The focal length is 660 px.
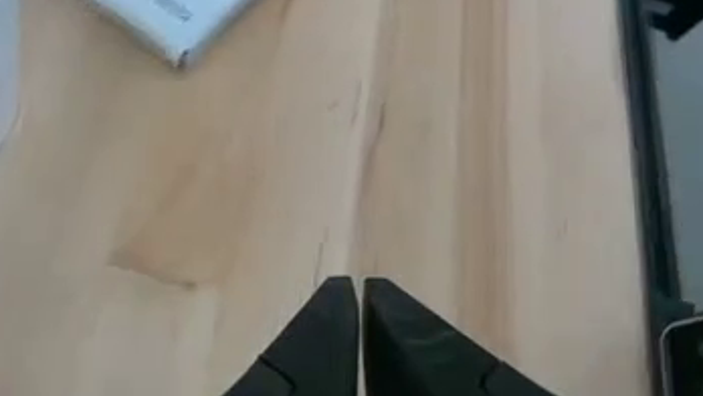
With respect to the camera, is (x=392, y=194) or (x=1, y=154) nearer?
(x=1, y=154)

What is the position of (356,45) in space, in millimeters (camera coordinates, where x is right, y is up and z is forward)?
(2, 72, 308)

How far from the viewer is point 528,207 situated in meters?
0.30

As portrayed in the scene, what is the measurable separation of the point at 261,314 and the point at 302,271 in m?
0.02

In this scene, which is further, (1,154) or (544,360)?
(544,360)

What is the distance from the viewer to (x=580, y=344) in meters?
0.28

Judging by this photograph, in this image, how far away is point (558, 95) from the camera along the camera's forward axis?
33.8 cm

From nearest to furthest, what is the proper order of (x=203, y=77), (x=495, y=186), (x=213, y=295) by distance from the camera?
(x=213, y=295)
(x=203, y=77)
(x=495, y=186)

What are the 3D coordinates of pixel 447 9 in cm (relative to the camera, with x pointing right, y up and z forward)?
(4.8, 9.6, 33.7)

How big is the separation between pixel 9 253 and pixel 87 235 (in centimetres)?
2.7

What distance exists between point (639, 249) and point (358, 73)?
6.07 inches

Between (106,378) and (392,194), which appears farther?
(392,194)

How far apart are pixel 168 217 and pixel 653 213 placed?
229mm

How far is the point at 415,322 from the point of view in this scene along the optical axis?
87 mm

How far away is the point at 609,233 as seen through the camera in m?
0.31

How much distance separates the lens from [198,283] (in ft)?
0.78

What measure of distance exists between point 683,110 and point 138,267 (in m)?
1.70

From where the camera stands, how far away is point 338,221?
26.8 cm

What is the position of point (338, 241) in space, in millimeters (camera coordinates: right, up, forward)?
(-6, -17, 265)

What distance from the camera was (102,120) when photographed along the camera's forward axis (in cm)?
25.1

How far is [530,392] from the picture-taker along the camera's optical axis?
69 millimetres

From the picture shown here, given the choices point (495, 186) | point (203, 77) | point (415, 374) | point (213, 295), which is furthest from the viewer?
point (495, 186)

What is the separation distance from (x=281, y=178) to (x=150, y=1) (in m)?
0.09
